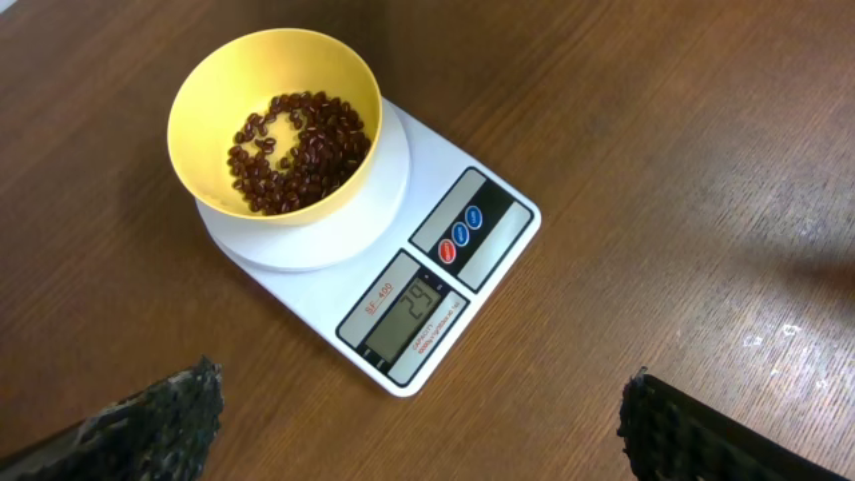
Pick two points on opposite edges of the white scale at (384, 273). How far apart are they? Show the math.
Physical span ≈ 15.0 cm
Edges: (295, 313), (437, 135)
Apparent span = √((437 − 295)² + (313 − 135)²) = 228 px
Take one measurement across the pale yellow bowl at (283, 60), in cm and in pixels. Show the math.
Physical span ≈ 11.5 cm
Edges: (257, 219), (292, 30)
Apparent span = √((292 − 257)² + (219 − 30)²) = 192 px
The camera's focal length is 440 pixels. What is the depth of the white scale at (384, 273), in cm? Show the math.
Depth = focal length × physical span ÷ apparent span = 440 × 15.0 ÷ 228 = 28.9 cm
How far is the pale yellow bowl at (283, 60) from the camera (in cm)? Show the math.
Depth = focal length × physical span ÷ apparent span = 440 × 11.5 ÷ 192 = 26.4 cm
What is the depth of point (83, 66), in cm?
36.0
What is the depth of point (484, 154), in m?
0.321
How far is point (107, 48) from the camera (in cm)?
36.4
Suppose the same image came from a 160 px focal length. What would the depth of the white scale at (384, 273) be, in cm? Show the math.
Depth = focal length × physical span ÷ apparent span = 160 × 15.0 ÷ 228 = 10.5 cm
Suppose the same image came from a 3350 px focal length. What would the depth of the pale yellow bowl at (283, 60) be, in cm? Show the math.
Depth = focal length × physical span ÷ apparent span = 3350 × 11.5 ÷ 192 = 200.7 cm
